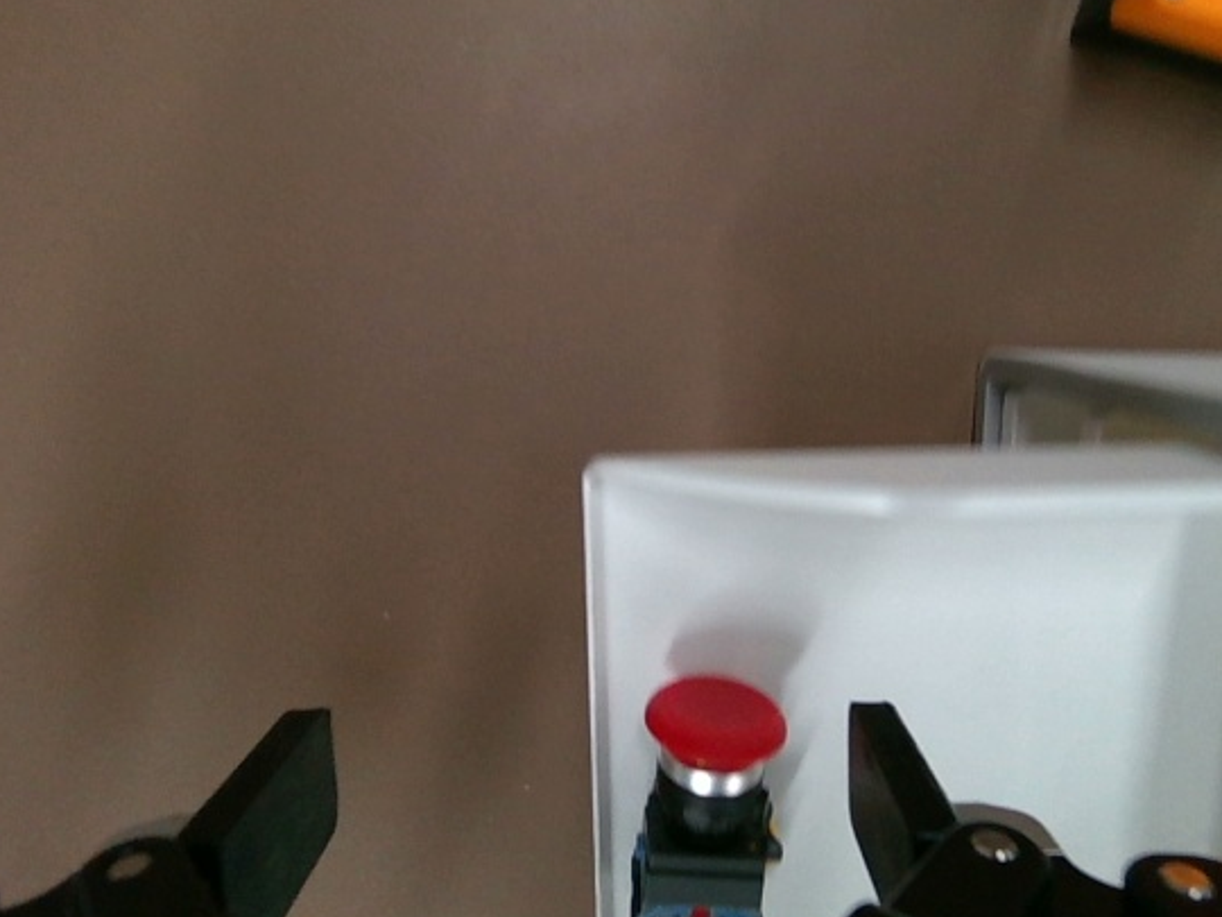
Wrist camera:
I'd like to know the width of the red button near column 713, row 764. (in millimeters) 39
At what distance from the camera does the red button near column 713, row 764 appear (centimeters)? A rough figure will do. 23
